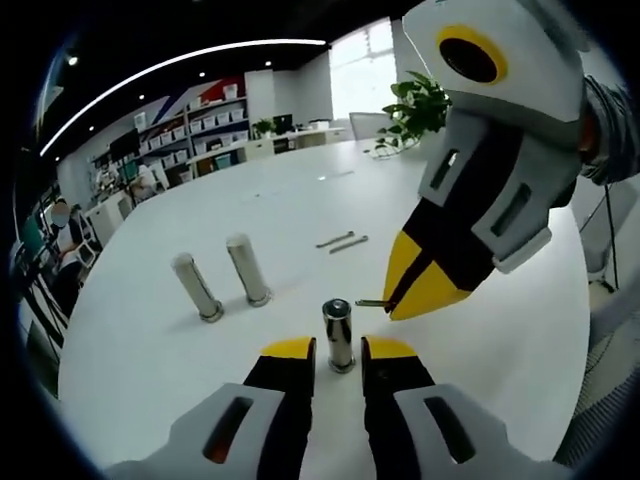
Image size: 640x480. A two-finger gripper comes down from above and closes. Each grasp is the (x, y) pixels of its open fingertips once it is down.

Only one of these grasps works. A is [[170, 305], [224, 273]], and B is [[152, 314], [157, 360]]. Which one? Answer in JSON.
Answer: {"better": "A", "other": "misses"}

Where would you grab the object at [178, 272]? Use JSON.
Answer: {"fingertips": [[179, 295], [214, 279]]}

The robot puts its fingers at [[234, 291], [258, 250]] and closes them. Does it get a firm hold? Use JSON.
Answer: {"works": true}

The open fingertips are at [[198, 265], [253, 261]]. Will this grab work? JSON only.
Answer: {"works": false, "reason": "finger_hits_object"}

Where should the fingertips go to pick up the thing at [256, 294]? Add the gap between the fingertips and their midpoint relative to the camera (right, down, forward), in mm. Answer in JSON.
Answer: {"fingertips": [[227, 270], [269, 268]], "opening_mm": 41, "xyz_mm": [-72, 21, 167]}

